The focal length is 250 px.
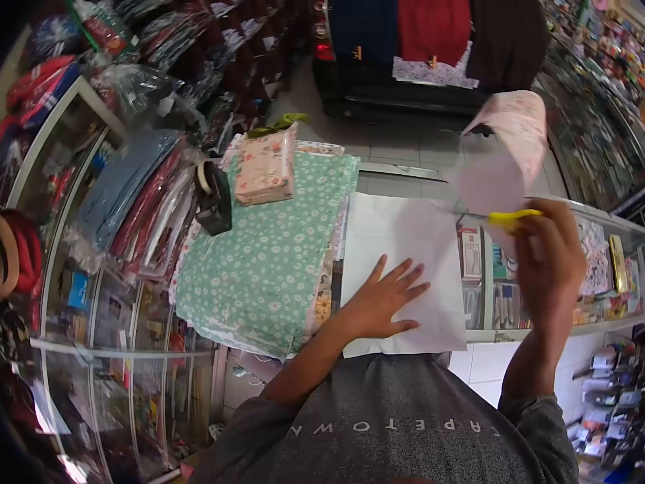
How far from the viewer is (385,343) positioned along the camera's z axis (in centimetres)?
41.6

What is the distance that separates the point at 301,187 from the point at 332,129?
1439mm

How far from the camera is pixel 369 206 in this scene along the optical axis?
0.511 metres

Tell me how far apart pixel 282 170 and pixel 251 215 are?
0.127m

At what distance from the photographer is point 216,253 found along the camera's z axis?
517mm

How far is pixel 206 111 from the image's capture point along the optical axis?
113.5cm

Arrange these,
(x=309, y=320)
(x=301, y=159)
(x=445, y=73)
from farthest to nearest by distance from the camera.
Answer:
1. (x=445, y=73)
2. (x=301, y=159)
3. (x=309, y=320)

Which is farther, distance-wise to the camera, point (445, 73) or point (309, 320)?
point (445, 73)

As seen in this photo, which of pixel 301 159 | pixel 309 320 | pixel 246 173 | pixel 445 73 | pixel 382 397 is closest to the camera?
pixel 382 397

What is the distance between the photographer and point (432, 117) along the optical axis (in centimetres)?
146.3

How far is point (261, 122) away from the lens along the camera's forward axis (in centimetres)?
171.2

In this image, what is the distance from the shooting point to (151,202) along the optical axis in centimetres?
44.4

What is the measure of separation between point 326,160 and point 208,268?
36.2cm

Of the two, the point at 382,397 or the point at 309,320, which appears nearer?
the point at 382,397

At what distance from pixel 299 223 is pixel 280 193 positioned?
0.251 ft

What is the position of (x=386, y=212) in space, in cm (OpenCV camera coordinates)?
(13.3, -6.0, 49.9)

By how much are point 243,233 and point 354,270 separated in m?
0.256

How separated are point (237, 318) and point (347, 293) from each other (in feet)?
0.760

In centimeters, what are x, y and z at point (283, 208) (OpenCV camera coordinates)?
(-8.5, -7.4, 53.6)

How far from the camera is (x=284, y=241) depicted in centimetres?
50.2

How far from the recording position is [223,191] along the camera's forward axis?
0.538m

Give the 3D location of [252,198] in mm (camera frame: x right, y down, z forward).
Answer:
(-154, -95, 523)

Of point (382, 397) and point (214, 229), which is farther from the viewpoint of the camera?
point (214, 229)
